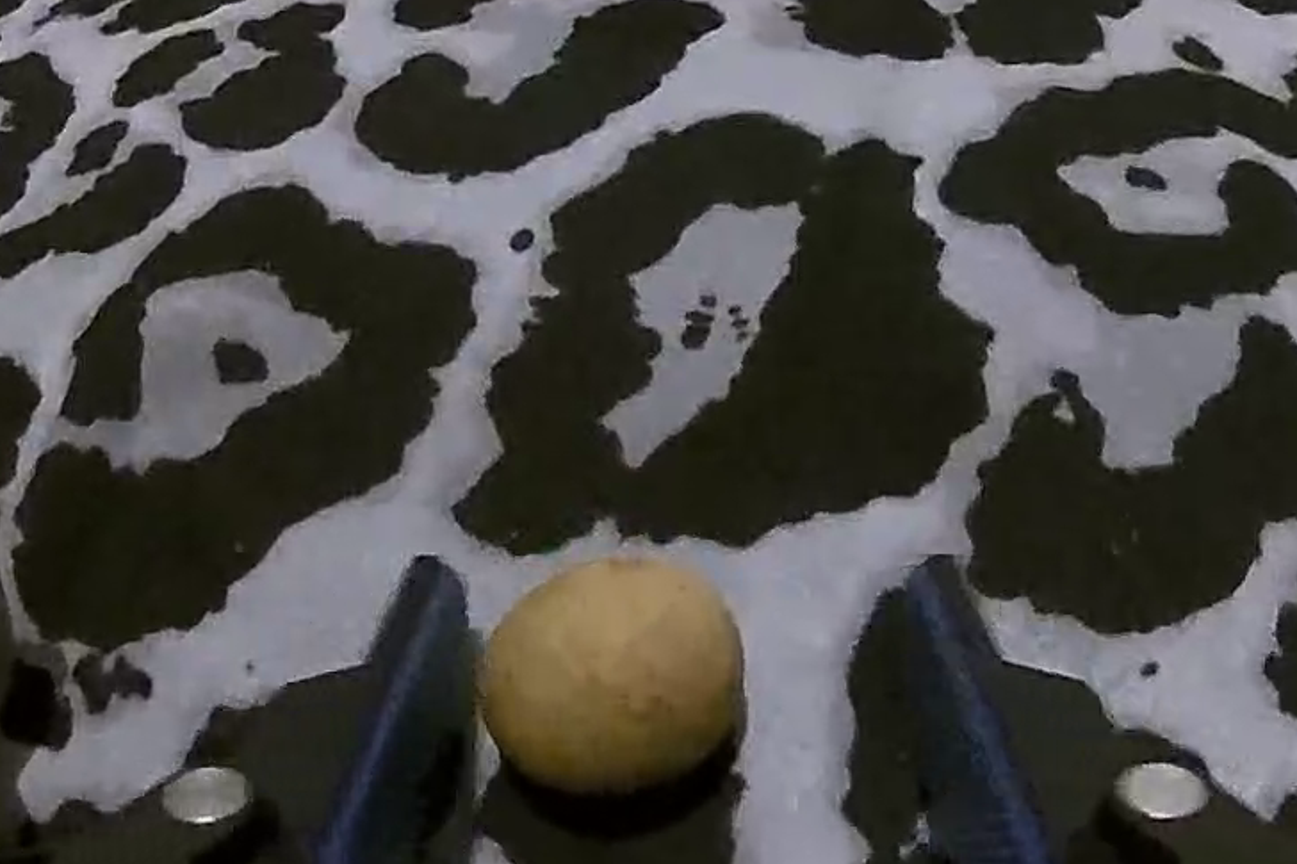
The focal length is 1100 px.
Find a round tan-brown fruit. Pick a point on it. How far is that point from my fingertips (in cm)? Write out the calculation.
Where the fingertips would meet: at (682, 613), depth ~ 12.9 cm
Round tan-brown fruit: at (611, 683), depth ~ 10.4 cm
Ahead = object depth - fingertip depth = 10.4 - 12.9 = -2.5 cm
Right of the fingertips ~ -0.7 cm
Down from the fingertips ~ 0.0 cm
Total distance = sqrt(ahead**2 + right**2 + down**2) = sqrt((-2.5)**2 + (-0.7)**2 + 0.0**2) = 2.6 cm
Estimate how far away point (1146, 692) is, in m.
0.12
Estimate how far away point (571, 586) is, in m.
0.11
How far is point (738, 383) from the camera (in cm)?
14.7
